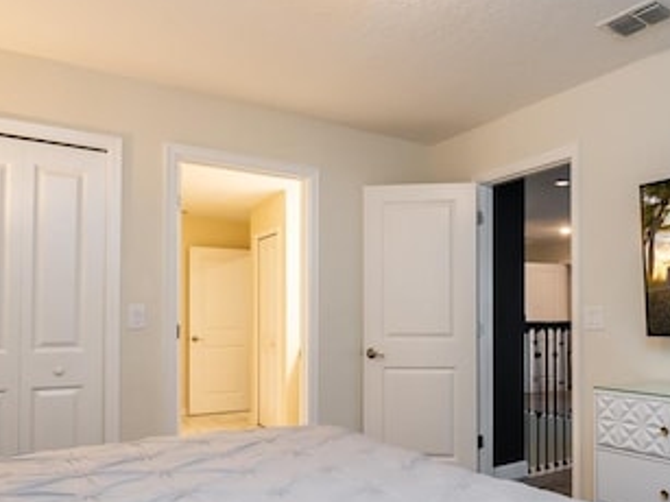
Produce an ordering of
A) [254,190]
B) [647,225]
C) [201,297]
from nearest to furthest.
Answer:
[647,225], [254,190], [201,297]

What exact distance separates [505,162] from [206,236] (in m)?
4.52

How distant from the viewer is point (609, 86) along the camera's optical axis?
10.3ft

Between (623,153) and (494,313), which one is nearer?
(623,153)

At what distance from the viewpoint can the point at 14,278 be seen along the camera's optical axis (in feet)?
11.0

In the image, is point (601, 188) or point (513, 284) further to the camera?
point (513, 284)

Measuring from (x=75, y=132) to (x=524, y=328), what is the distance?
10.7ft

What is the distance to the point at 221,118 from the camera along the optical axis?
3903 millimetres

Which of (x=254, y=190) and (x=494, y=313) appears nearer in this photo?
(x=494, y=313)

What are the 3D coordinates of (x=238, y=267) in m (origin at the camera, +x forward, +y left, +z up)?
(7.46, 1.10, -0.23)

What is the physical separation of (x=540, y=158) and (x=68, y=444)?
316 cm

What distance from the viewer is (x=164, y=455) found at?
2.12 meters

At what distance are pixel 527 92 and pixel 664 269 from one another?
141cm

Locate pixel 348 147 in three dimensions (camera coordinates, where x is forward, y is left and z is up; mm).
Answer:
(4286, -129, 714)

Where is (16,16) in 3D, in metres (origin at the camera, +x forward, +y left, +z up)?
(3.06, 1.38, 1.03)

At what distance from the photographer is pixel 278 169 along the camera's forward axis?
4025 millimetres

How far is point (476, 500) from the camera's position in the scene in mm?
1460

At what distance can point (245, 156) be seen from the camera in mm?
3931

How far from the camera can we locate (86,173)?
3.55 metres

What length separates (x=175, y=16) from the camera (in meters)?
2.93

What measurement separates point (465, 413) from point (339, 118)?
7.18 feet

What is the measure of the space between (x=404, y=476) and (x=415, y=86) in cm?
244

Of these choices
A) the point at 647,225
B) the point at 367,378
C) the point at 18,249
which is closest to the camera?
the point at 647,225
